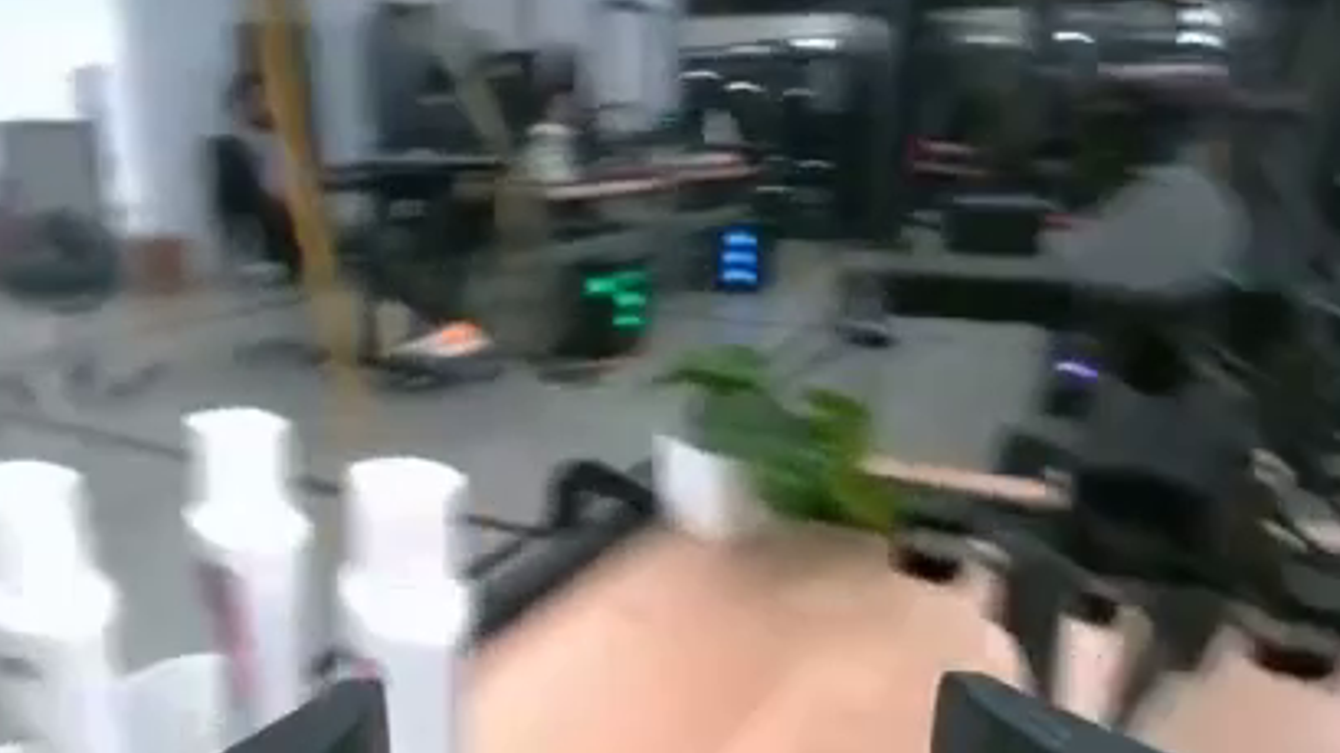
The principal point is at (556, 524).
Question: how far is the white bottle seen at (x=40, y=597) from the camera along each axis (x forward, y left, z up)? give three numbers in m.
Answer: (0.274, 0.133, -0.019)

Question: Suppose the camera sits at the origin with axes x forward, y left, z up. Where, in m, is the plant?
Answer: (0.683, -0.156, 0.057)

